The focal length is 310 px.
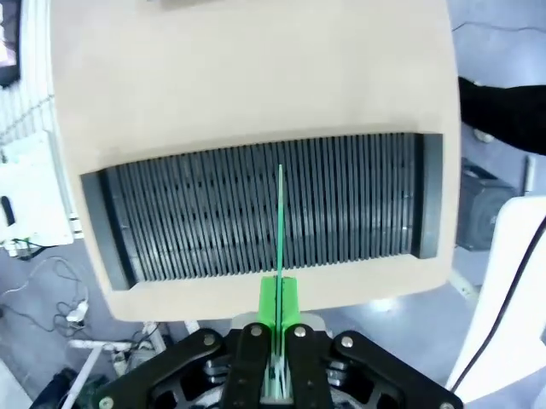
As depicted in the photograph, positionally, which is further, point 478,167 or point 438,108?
point 478,167

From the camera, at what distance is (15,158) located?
480mm

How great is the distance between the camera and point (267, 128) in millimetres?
383

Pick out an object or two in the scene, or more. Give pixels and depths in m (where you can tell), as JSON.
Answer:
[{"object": "rack", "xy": [188, 213], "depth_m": 0.395}, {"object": "BCB", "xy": [280, 213]}]

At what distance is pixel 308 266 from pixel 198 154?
0.705 feet

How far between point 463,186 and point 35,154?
129.5cm

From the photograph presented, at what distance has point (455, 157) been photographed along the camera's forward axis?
1.306 ft

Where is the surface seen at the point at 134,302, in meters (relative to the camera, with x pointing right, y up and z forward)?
(-0.233, -0.150, 0.464)

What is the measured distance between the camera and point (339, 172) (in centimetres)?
38.1

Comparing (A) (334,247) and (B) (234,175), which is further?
(A) (334,247)

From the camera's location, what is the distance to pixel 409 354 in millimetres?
1701

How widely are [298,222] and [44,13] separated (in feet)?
2.203

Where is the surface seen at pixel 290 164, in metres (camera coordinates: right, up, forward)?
(0.023, 0.061, 0.380)

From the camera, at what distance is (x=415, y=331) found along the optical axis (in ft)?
5.366

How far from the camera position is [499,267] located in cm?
47.4

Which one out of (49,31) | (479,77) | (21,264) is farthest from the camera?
(21,264)

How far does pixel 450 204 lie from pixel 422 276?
130mm

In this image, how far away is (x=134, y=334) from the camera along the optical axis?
61.92 inches
